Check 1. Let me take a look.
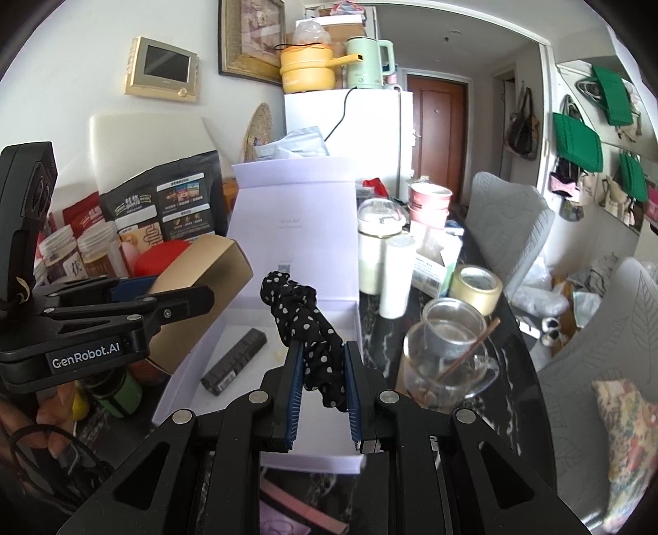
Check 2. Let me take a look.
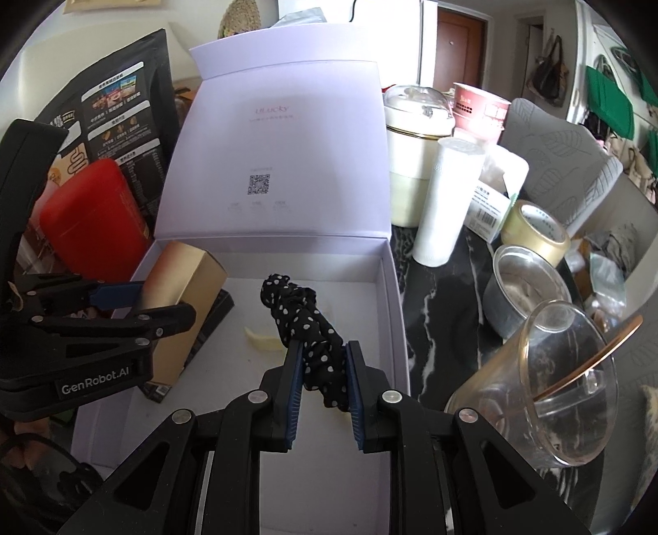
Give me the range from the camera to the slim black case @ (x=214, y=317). The camera is 8.0 inches from the slim black case @ (x=214, y=317).
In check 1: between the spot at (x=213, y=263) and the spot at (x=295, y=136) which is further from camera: The farther one is the spot at (x=295, y=136).
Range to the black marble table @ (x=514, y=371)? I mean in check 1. Somewhere near 11.3 inches.
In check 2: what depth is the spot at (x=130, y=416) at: Approximately 5.9 inches.
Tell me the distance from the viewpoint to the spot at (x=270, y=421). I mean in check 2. The camera is 2.7 inches from the spot at (x=270, y=421).
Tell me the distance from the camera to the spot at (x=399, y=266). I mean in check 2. The depth is 10.1 inches.
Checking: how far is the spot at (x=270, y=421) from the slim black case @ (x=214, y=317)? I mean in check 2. It comes to 6.2 inches.
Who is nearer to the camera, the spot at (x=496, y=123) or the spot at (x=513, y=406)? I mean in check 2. Looks like the spot at (x=513, y=406).
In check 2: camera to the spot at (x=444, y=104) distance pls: 7.3 inches, roughly.
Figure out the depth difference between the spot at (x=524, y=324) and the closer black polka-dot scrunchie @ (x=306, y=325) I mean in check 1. 40.7 inches more distance.
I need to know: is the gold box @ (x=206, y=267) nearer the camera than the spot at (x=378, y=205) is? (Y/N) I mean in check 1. Y
